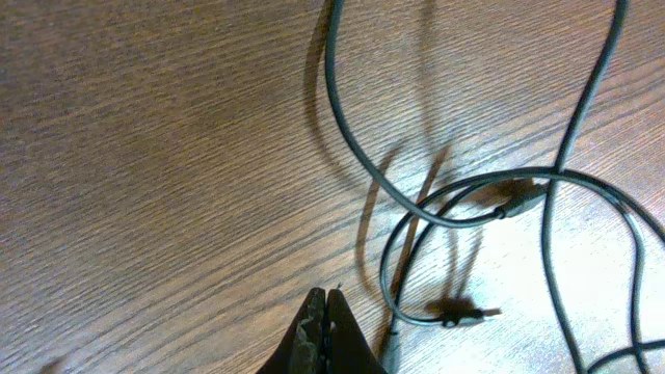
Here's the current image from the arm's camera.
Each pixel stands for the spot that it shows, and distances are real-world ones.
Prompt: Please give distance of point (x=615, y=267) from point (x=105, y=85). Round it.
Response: 32cm

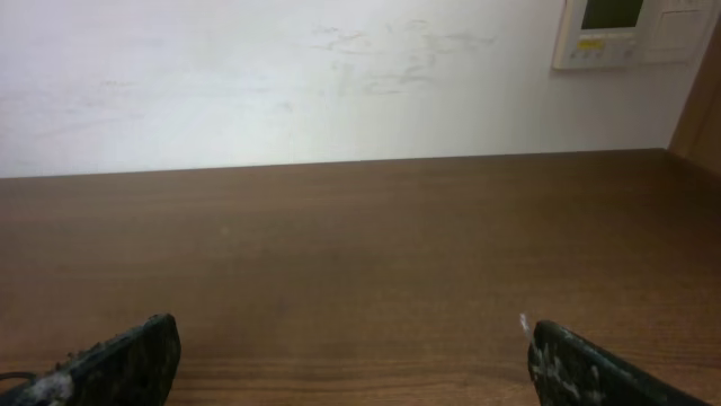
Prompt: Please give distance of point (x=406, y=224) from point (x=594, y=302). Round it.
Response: 21cm

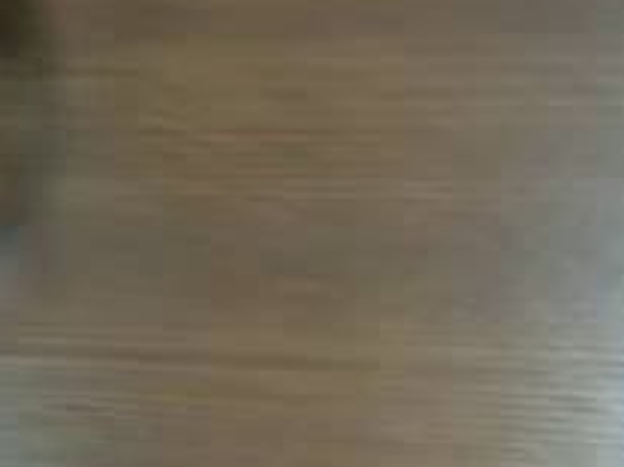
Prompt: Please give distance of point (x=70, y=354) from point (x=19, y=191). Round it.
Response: 3cm

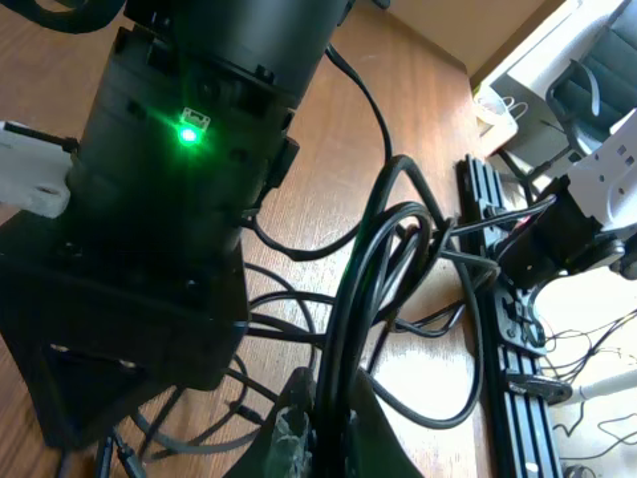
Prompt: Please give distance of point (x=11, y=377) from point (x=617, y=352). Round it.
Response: 231cm

